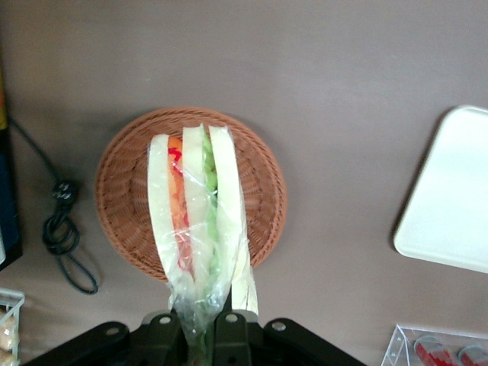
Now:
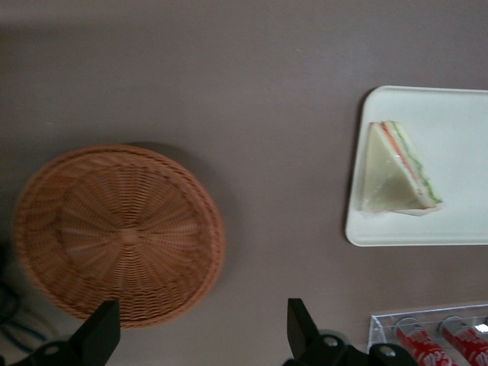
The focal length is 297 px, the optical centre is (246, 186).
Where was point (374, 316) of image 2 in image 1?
[398, 326]
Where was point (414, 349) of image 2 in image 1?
[434, 365]
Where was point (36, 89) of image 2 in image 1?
[144, 45]
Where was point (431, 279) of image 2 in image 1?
[464, 303]
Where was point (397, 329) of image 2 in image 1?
[418, 344]
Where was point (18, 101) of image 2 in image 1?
[126, 54]
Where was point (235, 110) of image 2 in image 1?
[320, 102]
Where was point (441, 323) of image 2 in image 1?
[462, 348]
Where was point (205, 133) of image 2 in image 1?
[286, 117]
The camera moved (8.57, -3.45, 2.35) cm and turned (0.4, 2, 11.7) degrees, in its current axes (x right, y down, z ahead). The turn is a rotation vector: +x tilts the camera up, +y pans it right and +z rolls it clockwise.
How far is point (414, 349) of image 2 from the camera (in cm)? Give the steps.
Same point in image 1: (434, 365)
Lens distortion: small
Without the rotation = (434, 365) rotated by (-0.4, -2, -11.7) degrees = (452, 324)
Parallax in x = 452 - 414 = 38 px
Pixels from centre = 452 - 246 = 206 px
Depth = (focal length * move right - pixels from centre * move ahead) / parallax = (297 * 8.57 - 206 * 2.35) / 38 = (2545.29 - 484.1) / 38 = 2061.19 / 38 = 54.2 cm
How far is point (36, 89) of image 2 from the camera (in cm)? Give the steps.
Same point in image 1: (144, 45)
Lens distortion: small
Without the rotation = (144, 45) rotated by (-0.4, -2, -11.7) degrees = (106, 70)
Parallax in x = 106 - 36 = 70 px
Pixels from centre = 106 - 246 = -140 px
Depth = (focal length * move right - pixels from centre * move ahead) / parallax = (297 * 8.57 - (-140) * 2.35) / 70 = (2545.29 - (-329)) / 70 = 2874.29 / 70 = 41.1 cm
